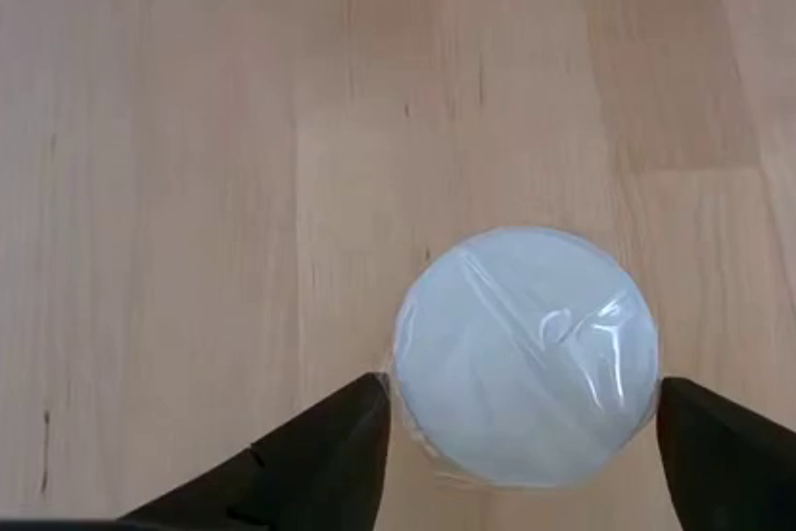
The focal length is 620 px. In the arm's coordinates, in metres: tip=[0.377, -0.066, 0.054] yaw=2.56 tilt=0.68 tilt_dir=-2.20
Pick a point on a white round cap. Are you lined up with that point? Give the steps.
White round cap: pixel (526, 326)
Going straight down, the gripper lands at: (527, 410)
Offset right in the picture: about -0.001 m
Offset up in the picture: about 0.011 m
Picture right, in the arm's axes = (cos(yaw), sin(yaw)) = (cos(2.56), sin(2.56)) = (-0.836, 0.549)
Picture up, in the arm's axes = (-sin(yaw), cos(yaw)) = (-0.549, -0.836)
Move = offset right * picture right + offset up * picture up = -0.001 * (-0.836, 0.549) + 0.011 * (-0.549, -0.836) = (-0.005, -0.010) m
Goal = tip + move = (0.377, -0.066) + (-0.005, -0.010) = (0.372, -0.076) m
Length of the move = sqrt((-0.005)^2 + (-0.010)^2) = 0.011 m
Lined up (within 0.02 m)? 0.011 < 0.02, so yes
